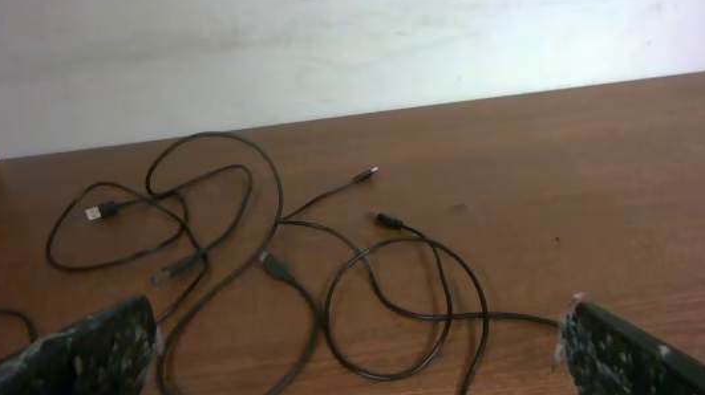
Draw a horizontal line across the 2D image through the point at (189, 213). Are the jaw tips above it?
No.
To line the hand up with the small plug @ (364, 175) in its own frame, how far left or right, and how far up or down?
It's 7 mm left and 141 mm down.
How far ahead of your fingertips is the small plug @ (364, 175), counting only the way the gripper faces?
About 350 mm.
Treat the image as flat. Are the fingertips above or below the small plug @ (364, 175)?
In the image, the fingertips are below the small plug @ (364, 175).
